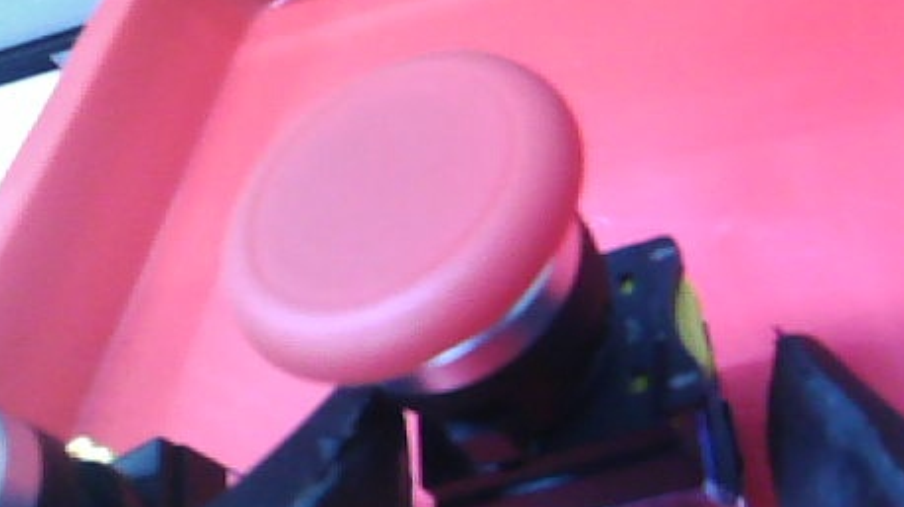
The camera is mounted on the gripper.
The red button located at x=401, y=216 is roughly 3.6cm across.
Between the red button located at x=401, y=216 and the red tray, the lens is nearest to the red button.
